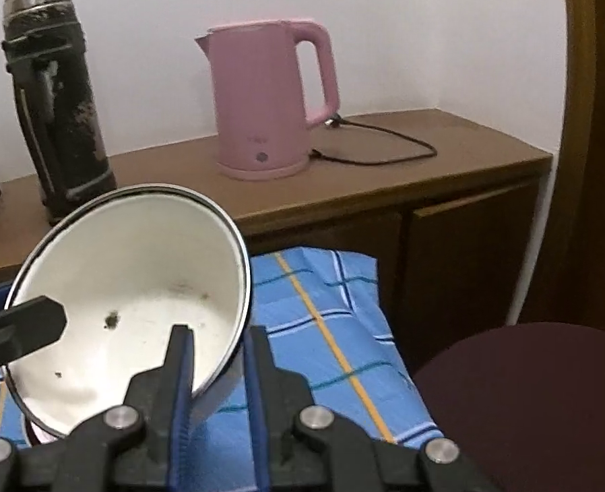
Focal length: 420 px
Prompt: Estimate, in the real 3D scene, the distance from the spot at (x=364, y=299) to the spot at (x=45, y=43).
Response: About 49.8 centimeters

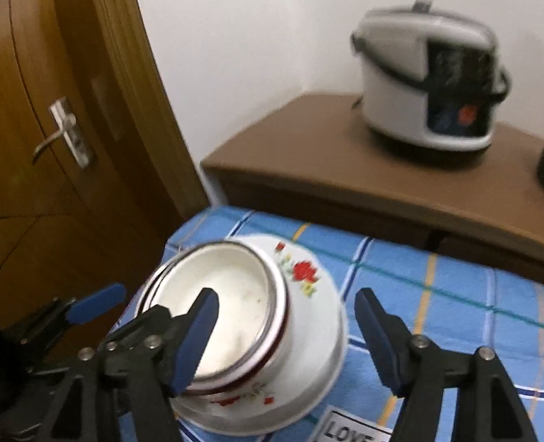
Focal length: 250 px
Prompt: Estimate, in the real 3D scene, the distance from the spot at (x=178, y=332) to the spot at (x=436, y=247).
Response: About 29.0 centimeters

